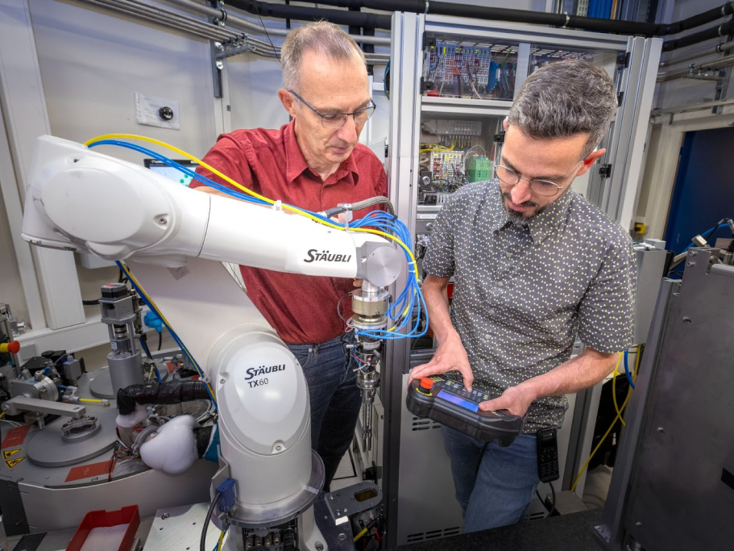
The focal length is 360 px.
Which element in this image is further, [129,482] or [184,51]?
[184,51]

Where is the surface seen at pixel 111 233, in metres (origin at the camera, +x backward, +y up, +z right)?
(-0.44, 0.05, -0.32)

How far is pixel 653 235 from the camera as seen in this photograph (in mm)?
3347

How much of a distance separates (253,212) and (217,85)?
8.55 ft

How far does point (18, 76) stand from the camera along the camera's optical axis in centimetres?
178

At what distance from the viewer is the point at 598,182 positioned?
171 centimetres

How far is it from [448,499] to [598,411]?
0.94 m

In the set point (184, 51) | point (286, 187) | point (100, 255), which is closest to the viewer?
point (100, 255)

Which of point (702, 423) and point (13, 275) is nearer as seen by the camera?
point (702, 423)

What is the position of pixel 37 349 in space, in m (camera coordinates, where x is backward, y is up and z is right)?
(-1.98, -0.42, -1.86)

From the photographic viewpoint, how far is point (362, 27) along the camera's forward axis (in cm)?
258

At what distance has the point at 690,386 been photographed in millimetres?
649

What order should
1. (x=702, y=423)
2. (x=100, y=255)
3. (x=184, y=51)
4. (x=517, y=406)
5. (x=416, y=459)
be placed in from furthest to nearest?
(x=184, y=51) > (x=416, y=459) > (x=517, y=406) > (x=702, y=423) > (x=100, y=255)

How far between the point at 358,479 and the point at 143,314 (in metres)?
1.43

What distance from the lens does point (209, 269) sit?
2.07ft

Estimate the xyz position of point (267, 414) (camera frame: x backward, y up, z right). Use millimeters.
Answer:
(-551, -212, -154)

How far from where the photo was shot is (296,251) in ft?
1.84

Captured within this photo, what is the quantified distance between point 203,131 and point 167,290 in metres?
2.51

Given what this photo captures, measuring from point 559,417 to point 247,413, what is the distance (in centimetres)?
89

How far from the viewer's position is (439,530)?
5.36ft

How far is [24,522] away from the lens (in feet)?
3.24

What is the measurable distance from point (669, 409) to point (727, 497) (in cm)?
14

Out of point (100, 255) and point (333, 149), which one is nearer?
point (100, 255)
